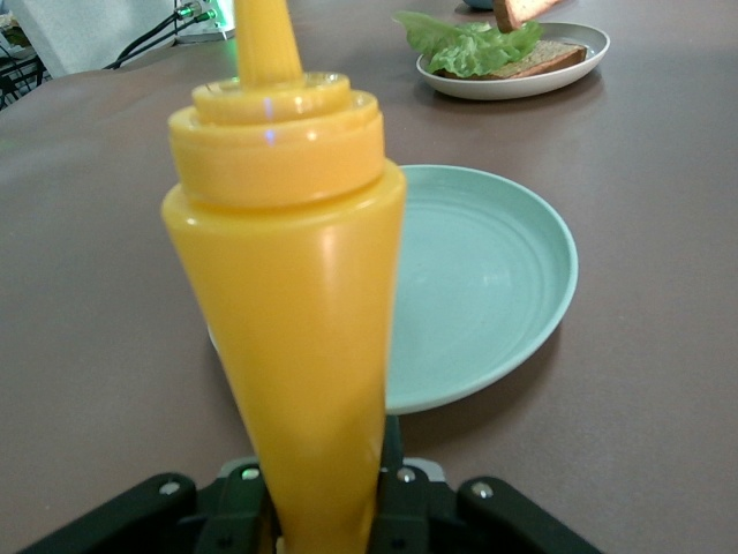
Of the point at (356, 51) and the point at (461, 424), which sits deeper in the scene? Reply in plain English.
The point at (356, 51) sits farther back.
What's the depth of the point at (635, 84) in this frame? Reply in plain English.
It's 41.7 cm away.
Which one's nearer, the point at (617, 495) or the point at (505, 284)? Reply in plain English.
Going with the point at (617, 495).
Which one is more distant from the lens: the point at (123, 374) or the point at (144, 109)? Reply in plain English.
The point at (144, 109) is the farther one.
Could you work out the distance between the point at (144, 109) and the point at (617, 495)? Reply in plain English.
That's roughly 72.1 cm.
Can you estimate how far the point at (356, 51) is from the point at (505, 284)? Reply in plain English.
~56.4 cm
